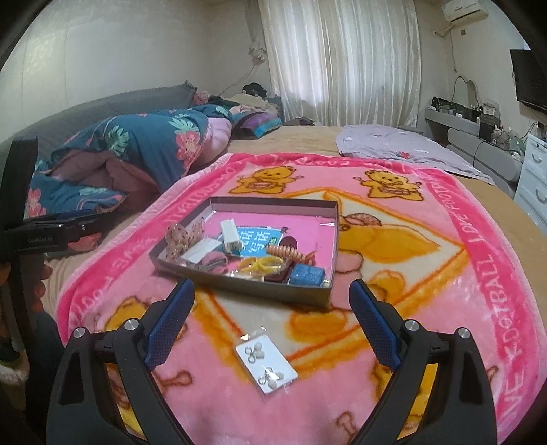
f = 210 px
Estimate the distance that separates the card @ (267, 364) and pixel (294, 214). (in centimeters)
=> 31.9 cm
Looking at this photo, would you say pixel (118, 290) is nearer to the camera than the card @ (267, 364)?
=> No
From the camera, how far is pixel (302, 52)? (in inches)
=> 78.6 in
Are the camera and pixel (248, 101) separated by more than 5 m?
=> No
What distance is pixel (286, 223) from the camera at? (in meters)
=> 0.425 m
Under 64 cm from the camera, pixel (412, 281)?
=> Yes
